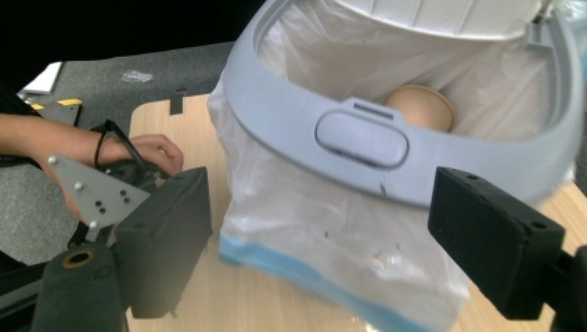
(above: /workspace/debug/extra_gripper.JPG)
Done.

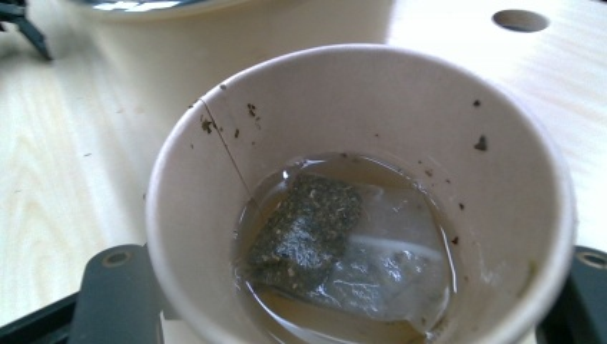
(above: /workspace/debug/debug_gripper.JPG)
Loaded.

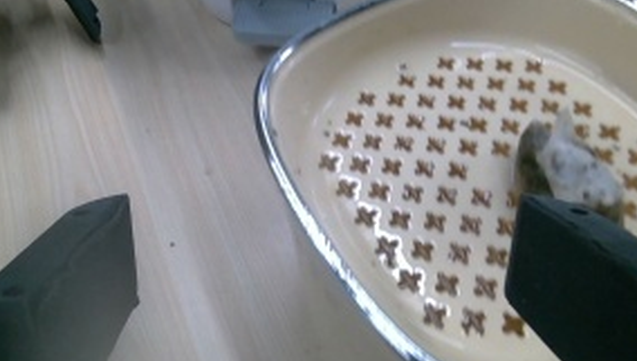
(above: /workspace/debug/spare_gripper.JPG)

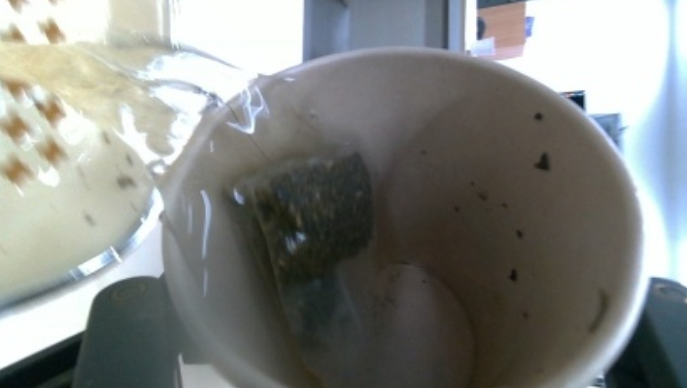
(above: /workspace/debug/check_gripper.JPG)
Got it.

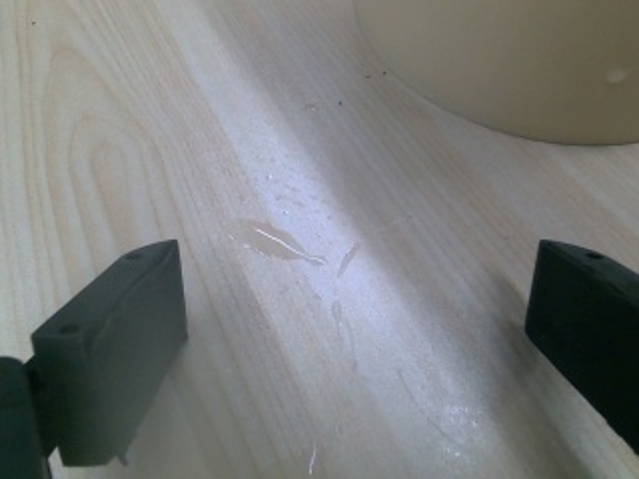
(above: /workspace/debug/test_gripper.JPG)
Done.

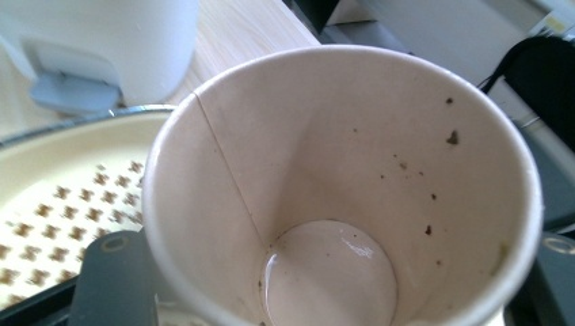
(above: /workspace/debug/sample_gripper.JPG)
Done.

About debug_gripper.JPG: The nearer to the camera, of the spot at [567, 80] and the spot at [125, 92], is the spot at [567, 80].
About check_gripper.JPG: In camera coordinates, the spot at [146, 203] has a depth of 11.1 centimeters.
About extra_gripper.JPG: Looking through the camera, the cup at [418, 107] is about 28.2 centimeters away.
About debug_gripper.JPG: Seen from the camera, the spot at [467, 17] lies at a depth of 32.1 centimeters.
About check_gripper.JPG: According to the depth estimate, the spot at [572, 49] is 215.2 centimeters from the camera.
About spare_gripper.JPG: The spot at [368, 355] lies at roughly 22.4 centimeters from the camera.
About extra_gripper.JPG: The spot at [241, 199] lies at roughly 17.3 centimeters from the camera.
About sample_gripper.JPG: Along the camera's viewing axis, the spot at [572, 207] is 80.6 centimeters out.
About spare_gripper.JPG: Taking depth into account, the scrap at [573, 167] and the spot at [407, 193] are 4.9 centimeters apart.
